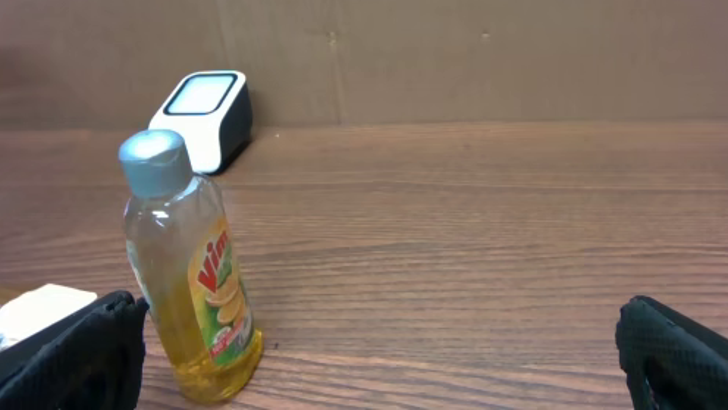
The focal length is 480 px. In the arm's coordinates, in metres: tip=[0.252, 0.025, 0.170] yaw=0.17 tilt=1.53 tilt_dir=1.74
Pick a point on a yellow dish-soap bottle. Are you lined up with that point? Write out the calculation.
Yellow dish-soap bottle: pixel (182, 257)
Where the gripper would land if lowered straight down: below the image
Gap right in the image ~ -0.117 m
Gap up in the image ~ 0.125 m
Image right, in the arm's axes = (cos(yaw), sin(yaw)) = (cos(0.17), sin(0.17)) = (0.986, 0.169)
Image up, in the arm's axes = (-sin(yaw), cos(yaw)) = (-0.169, 0.986)
Move = gap right * image right + gap up * image up = -0.117 * (0.986, 0.169) + 0.125 * (-0.169, 0.986) = (-0.136, 0.103) m
Goal = tip + move = (0.252, 0.025) + (-0.136, 0.103) = (0.116, 0.128) m
Length of the move = sqrt((-0.136)**2 + 0.103**2) = 0.171 m
Lined up (within 0.02 m)? 0.171 >= 0.02, so no
